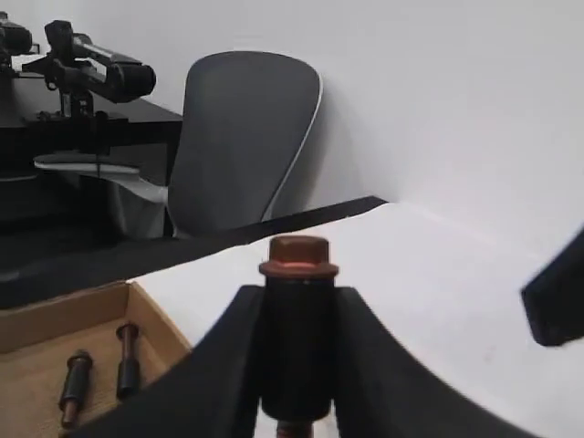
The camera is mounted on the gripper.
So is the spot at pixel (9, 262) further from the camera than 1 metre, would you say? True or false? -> true
